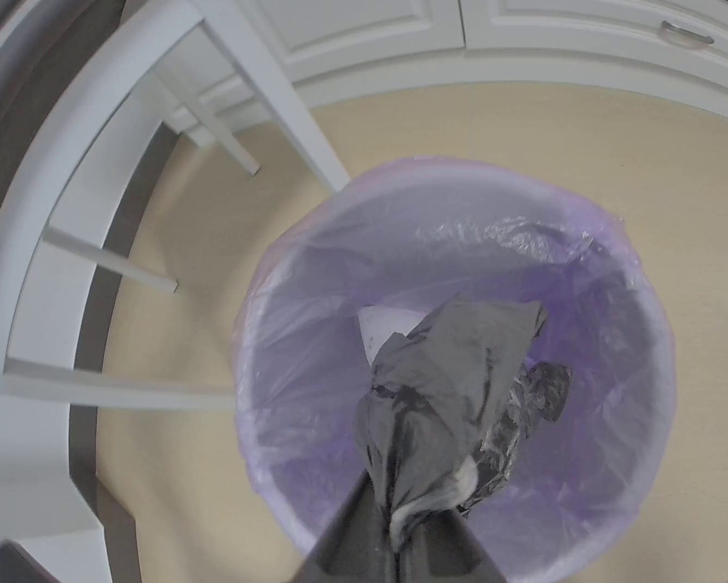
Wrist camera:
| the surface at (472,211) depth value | 6 in |
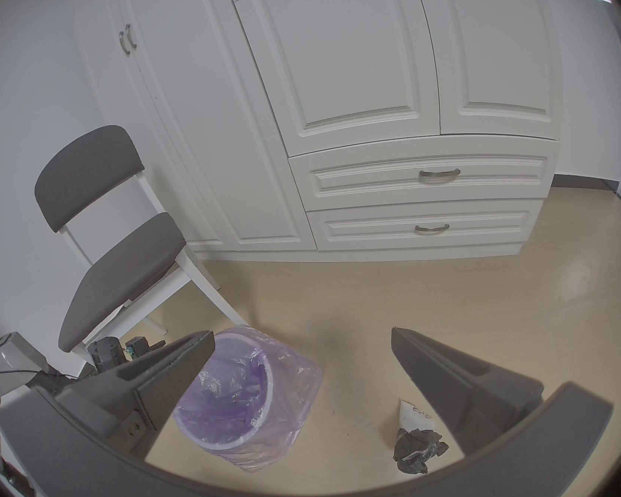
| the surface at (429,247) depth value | 24 in |
